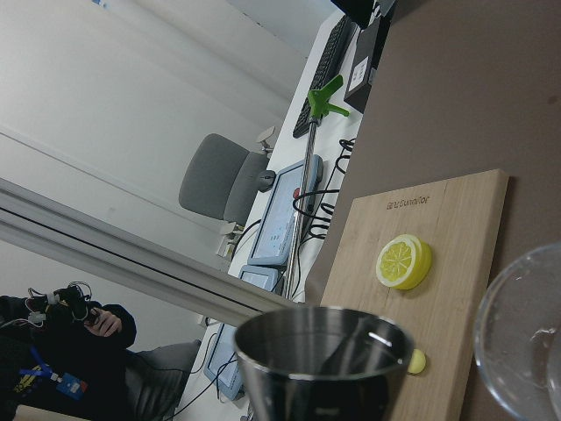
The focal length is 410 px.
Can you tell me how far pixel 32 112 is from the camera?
2.166 m

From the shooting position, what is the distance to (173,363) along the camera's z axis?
126.3cm

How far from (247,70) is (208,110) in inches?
14.48

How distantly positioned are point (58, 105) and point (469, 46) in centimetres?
225.3

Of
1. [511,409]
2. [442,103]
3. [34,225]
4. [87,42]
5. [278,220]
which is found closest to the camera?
[511,409]

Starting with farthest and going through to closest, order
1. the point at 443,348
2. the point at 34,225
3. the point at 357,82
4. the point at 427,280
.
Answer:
the point at 357,82 → the point at 34,225 → the point at 427,280 → the point at 443,348

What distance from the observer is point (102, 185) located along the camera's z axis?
2311mm

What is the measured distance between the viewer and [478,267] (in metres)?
0.377

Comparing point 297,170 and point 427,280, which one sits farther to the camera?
point 297,170

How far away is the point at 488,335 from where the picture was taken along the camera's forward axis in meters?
0.153

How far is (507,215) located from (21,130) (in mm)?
2395

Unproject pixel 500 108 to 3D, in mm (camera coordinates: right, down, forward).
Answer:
(250, -119, 464)

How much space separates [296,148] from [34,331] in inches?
33.73

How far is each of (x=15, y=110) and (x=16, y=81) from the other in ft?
0.512

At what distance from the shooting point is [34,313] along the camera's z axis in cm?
101.1

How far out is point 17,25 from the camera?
2155mm

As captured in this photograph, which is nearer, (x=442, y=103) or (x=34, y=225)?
(x=34, y=225)

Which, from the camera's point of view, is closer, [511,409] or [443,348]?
[511,409]

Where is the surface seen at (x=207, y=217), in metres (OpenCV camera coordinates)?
(-0.463, 0.032, 2.564)

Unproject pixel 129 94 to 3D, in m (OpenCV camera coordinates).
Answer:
(-0.893, -0.699, 2.401)

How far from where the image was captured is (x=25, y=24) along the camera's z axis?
217.2 centimetres

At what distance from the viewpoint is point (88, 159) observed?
2.279 meters

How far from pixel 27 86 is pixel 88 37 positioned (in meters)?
0.440
